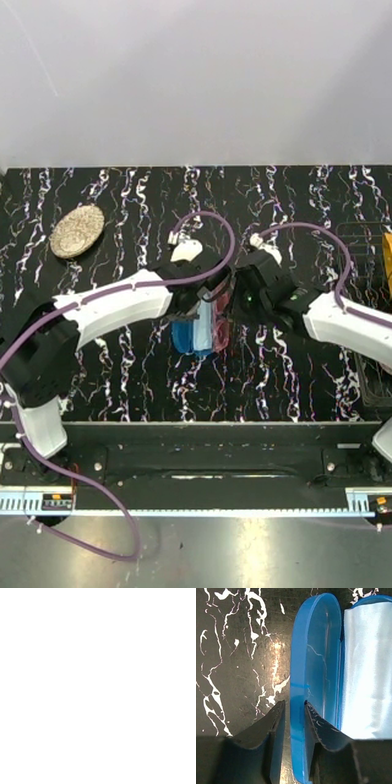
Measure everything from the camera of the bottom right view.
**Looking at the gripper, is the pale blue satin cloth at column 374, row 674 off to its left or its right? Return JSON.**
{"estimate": "right"}

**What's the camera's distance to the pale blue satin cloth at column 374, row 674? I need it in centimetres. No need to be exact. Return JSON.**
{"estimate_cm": 16}

